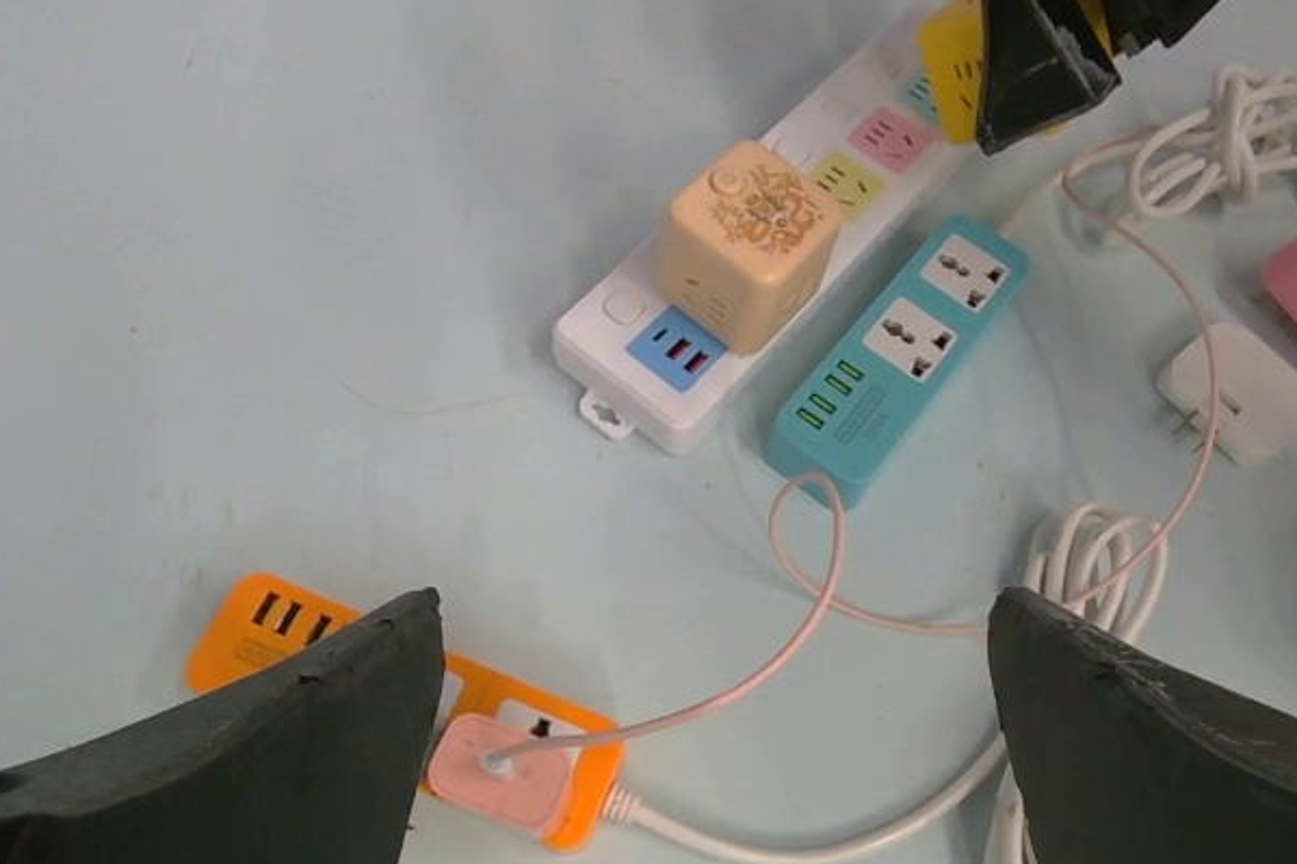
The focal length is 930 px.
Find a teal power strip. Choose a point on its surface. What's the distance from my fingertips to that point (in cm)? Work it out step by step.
Where the fingertips would meet: at (713, 618), depth ≈ 14.9 cm
Teal power strip: at (854, 410), depth ≈ 40.4 cm
Ahead = object depth - fingertip depth = 40.4 - 14.9 = 25.5 cm
Right of the fingertips ≈ 5.8 cm
Down from the fingertips ≈ -5.7 cm
Straight-line distance = √(ahead² + right² + down²) = √(25.5² + 5.8² + (-5.7)²) = 26.8 cm
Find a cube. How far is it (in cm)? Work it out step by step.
Location: (752, 221)
Edges: (685, 313), (804, 179)
Apparent size = √((804 - 685)² + (313 - 179)²) = 179 px
Actual size ≈ 7.4 cm
Distance = focal length · actual size / apparent size = 930 · 7.4 / 179 = 38.4 cm
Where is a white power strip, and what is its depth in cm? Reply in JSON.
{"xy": [860, 135], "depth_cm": 46.8}
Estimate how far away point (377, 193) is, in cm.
46.2
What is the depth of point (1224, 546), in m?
0.430
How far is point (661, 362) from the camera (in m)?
0.402
